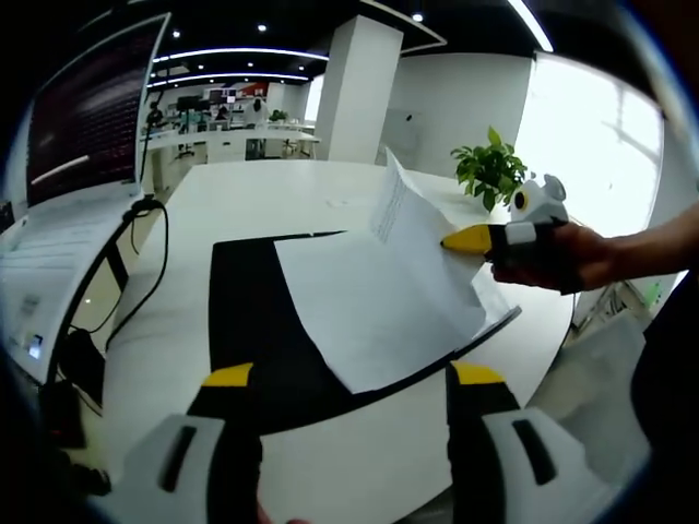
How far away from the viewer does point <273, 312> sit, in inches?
10.4
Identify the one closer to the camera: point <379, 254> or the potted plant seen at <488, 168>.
point <379, 254>
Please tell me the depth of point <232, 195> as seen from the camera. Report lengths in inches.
21.3
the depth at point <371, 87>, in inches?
90.8
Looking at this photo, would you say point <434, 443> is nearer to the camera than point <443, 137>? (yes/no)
Yes.
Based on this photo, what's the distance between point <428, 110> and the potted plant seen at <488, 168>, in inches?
100.3
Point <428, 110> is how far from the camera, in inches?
102.3
